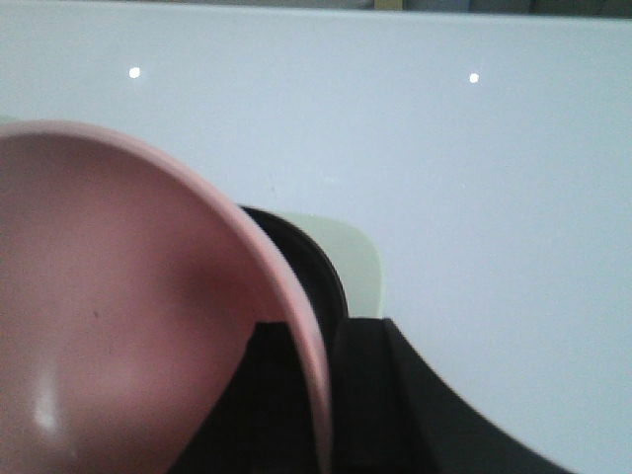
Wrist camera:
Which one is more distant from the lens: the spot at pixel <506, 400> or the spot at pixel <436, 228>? The spot at pixel <436, 228>
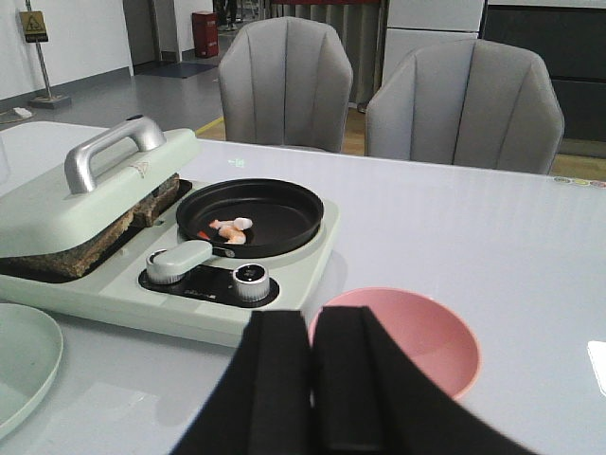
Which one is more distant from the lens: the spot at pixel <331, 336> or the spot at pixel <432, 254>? The spot at pixel <432, 254>
